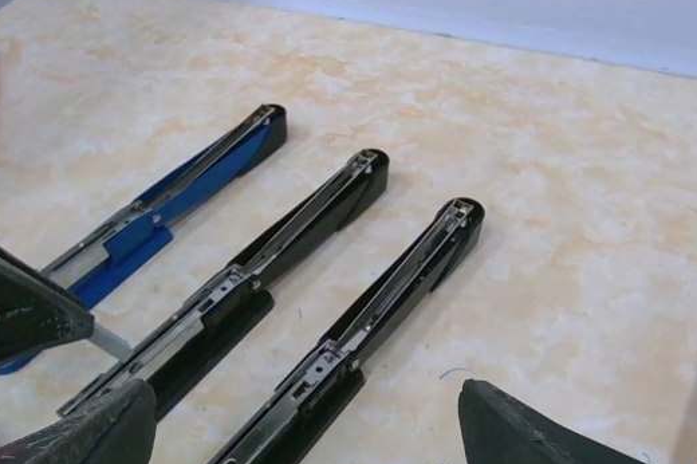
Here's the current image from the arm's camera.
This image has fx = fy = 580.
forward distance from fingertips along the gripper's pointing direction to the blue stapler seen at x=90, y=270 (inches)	7.8
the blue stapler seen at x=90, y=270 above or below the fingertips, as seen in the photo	above
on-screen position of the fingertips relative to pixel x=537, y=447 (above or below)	above
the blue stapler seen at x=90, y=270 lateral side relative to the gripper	left
